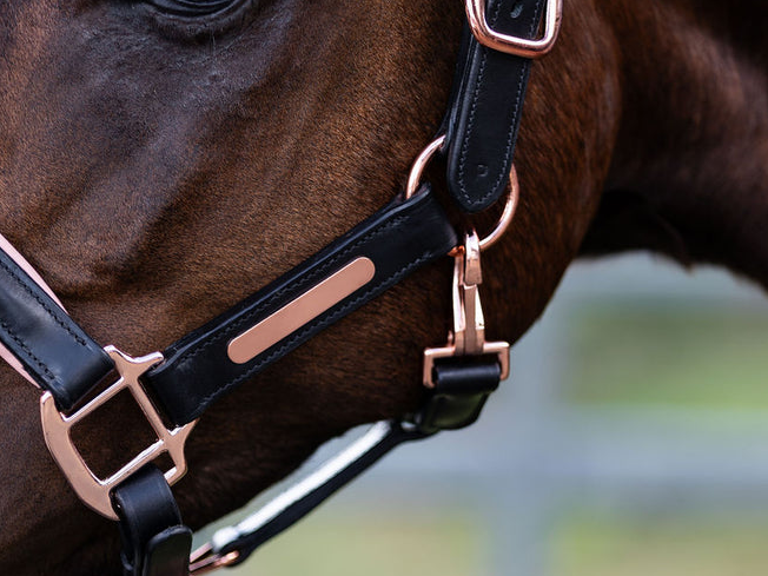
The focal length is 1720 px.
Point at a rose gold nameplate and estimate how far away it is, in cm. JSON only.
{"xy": [300, 310], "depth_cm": 67.1}
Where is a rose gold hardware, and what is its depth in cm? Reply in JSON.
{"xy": [78, 463], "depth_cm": 65.4}
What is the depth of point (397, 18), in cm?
67.3
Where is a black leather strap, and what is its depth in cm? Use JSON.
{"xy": [370, 240], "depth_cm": 67.6}
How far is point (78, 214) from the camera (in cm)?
65.5
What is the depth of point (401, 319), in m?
0.696
